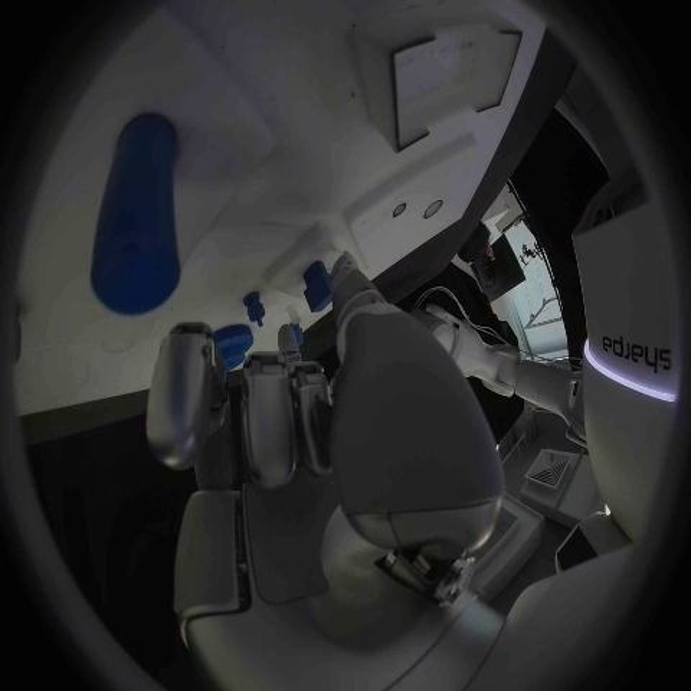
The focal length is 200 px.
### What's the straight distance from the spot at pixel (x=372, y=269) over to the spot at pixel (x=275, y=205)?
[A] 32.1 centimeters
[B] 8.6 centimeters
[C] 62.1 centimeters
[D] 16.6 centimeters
D

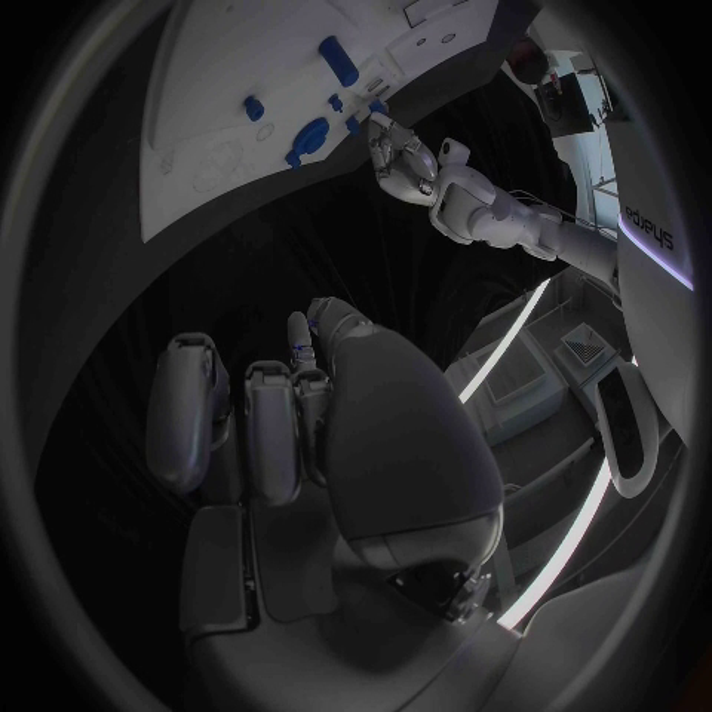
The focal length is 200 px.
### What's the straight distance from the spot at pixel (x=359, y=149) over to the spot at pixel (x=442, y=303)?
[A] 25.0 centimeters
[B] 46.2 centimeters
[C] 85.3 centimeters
C

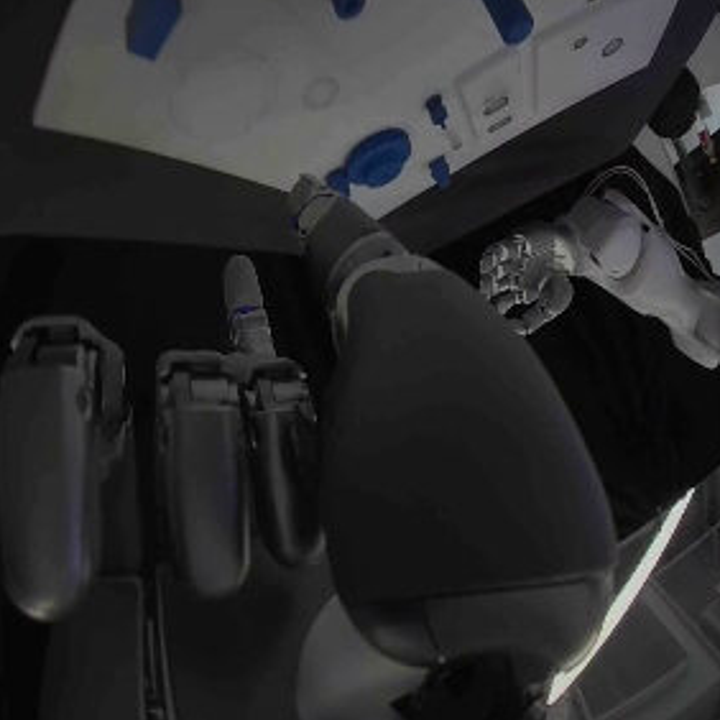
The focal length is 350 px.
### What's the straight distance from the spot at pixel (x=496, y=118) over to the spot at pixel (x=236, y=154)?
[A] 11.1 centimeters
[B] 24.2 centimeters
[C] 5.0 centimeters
B

